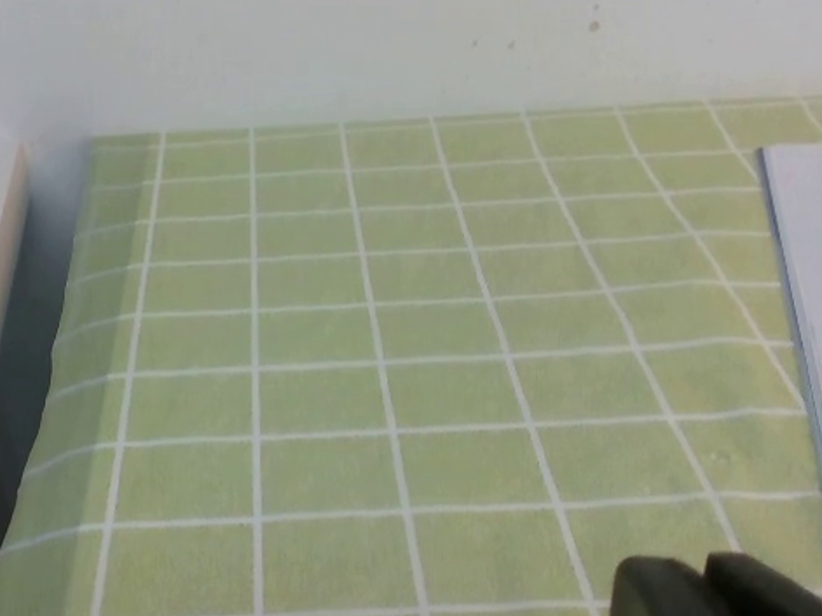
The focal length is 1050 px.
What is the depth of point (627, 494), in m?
0.356
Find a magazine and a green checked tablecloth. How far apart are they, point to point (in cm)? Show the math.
Magazine: at (814, 285), depth ~ 45.1 cm
Green checked tablecloth: at (334, 459), depth ~ 37.8 cm
Offset across the image ~ 21.8 cm
Depth offset = 45.1 - 37.8 = 7.3 cm
Straight-line distance = sqrt(offset across the image**2 + depth offset**2) = sqrt(21.8**2 + 7.3**2) = 23.0 cm
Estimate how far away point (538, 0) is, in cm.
56.6
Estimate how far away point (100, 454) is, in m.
0.386
